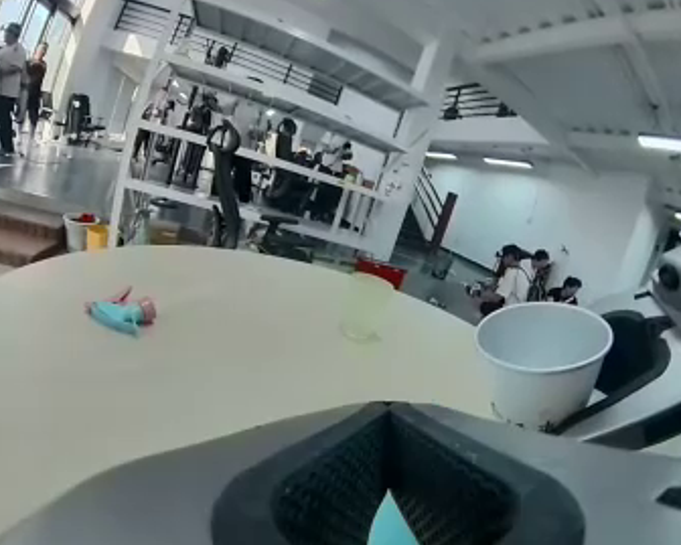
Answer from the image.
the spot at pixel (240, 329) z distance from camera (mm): 445
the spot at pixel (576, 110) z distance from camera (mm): 2799
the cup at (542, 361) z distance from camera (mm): 171
